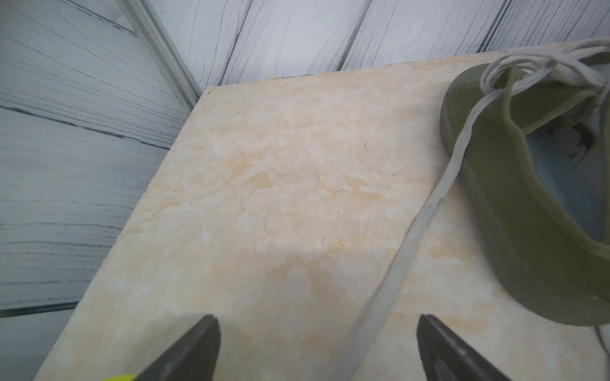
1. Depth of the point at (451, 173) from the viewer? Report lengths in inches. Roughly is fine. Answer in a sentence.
The point at (451, 173) appears at a camera distance of 8 in.
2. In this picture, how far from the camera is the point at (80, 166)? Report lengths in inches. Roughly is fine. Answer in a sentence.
The distance from the camera to the point at (80, 166) is 10 in.
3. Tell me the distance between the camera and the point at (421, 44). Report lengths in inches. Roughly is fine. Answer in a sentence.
From the lens, the point at (421, 44) is about 13 in away.
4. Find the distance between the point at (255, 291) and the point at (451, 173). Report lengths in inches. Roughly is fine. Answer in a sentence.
The point at (255, 291) and the point at (451, 173) are 8 in apart.
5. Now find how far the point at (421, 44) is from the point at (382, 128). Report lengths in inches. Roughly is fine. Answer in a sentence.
The Euclidean distance from the point at (382, 128) to the point at (421, 44) measures 7 in.
